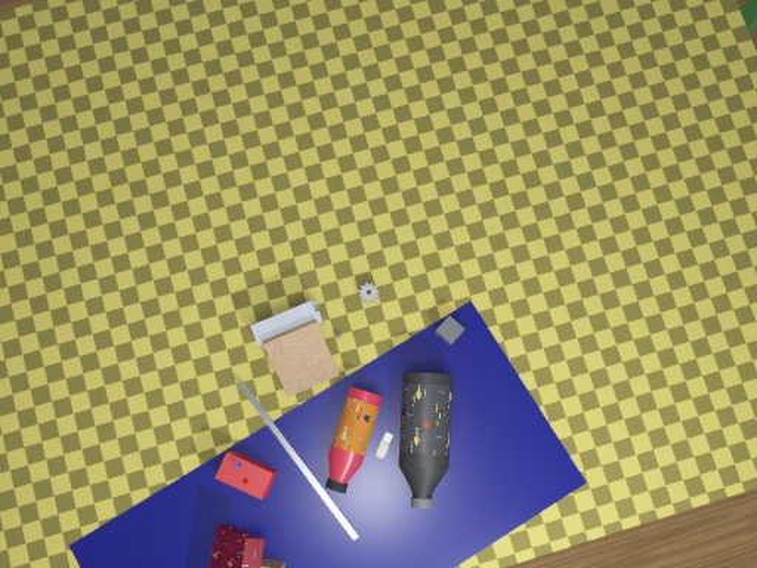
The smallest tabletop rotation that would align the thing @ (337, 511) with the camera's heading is 39°.
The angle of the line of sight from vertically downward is 10°.
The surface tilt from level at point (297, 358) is 36°.
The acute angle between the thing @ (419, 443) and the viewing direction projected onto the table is 3°.
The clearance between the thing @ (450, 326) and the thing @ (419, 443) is 0.045 m.
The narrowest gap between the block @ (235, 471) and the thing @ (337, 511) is 0.029 m.
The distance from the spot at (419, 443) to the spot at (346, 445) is 0.100 m.
